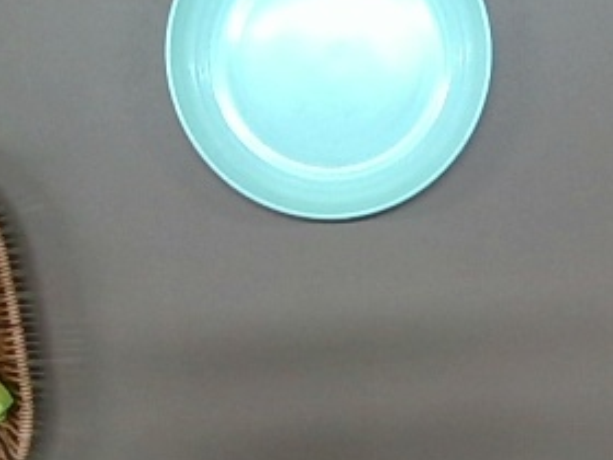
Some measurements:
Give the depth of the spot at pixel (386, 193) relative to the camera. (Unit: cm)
53.5 centimetres
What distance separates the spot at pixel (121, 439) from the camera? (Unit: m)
0.582 metres
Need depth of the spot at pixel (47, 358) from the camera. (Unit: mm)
579 millimetres
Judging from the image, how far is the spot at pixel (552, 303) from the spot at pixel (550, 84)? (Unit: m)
0.142 metres
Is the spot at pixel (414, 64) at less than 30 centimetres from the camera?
No
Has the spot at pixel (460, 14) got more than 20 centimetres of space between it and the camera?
Yes
